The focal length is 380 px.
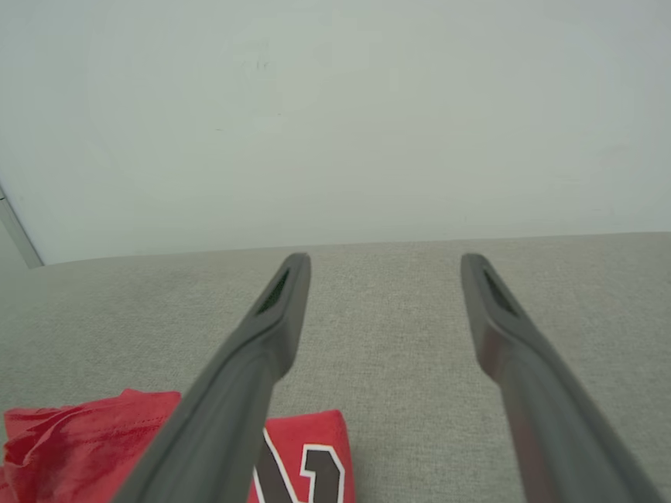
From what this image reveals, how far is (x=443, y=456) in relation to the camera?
0.225 m

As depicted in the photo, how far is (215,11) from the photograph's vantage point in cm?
61.2

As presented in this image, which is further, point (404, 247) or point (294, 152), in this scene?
point (294, 152)

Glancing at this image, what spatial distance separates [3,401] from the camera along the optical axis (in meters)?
0.344

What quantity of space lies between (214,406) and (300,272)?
4.1cm

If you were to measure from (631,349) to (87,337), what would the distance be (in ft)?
1.623

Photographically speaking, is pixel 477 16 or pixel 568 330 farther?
pixel 477 16

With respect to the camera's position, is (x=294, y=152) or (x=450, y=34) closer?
(x=450, y=34)

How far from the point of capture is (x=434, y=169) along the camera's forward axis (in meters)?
0.625

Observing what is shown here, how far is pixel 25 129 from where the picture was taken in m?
0.811

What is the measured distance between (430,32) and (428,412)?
1.718 feet

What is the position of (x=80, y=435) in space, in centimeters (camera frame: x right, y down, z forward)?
(-15.0, 10.8, 23.9)

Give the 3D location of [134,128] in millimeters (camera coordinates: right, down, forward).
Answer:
(-372, -231, 743)

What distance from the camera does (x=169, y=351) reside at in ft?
1.189

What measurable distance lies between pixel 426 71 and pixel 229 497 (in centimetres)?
61.2

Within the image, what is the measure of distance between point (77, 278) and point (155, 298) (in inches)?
7.71

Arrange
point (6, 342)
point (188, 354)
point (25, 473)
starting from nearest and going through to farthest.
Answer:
1. point (25, 473)
2. point (188, 354)
3. point (6, 342)

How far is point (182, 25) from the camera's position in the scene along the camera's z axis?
635 millimetres

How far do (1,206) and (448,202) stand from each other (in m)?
0.972

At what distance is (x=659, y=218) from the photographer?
22.14 inches

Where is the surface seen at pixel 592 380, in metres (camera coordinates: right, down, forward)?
(0.179, 0.091, 0.248)

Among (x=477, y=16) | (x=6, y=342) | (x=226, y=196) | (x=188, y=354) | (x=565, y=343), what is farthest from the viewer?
(x=226, y=196)

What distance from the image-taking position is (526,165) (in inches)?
22.99
